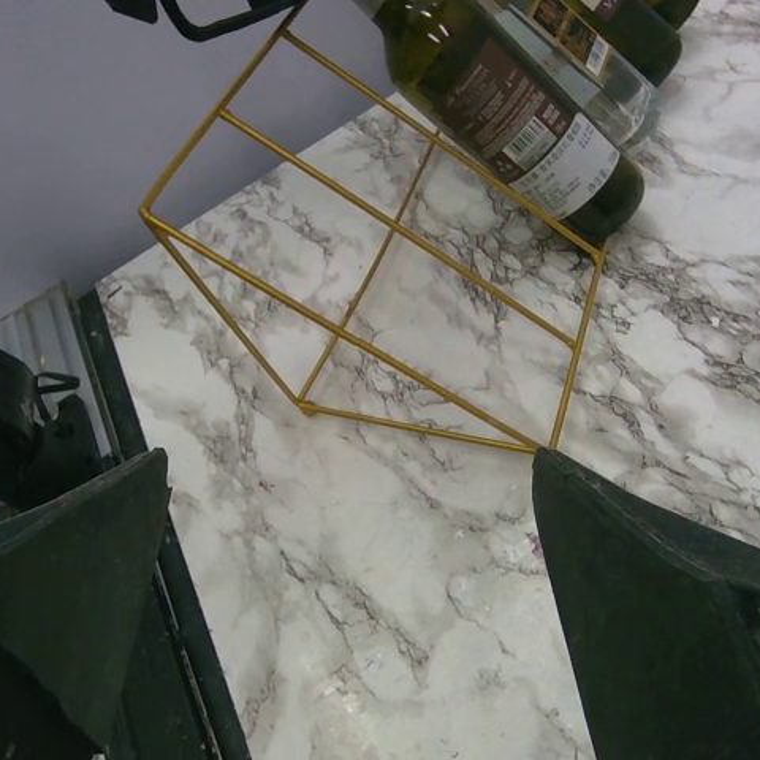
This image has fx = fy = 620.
Relative to my gripper, is the wine rack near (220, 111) on the left or the right?
To bring the tool in line with the wine rack, nudge it left.
How far forward is the wine rack, measured from the fingertips along where the gripper points, in millimetres? A rough figure will do.
For the fingertips to be even with the wine rack, the arm must advance 281 millimetres.
